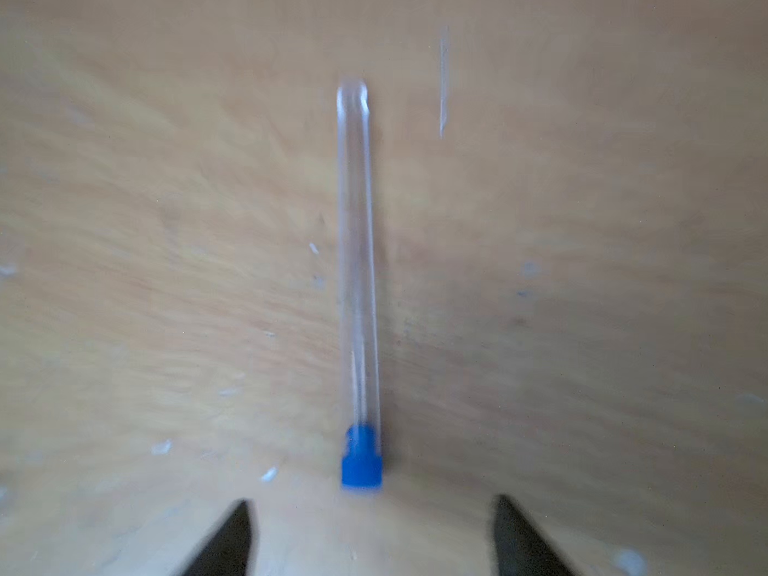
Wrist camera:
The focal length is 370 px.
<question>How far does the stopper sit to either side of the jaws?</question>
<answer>Left: 0.2 centimeters.</answer>
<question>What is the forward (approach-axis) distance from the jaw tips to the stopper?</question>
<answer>About 3.8 centimeters.</answer>
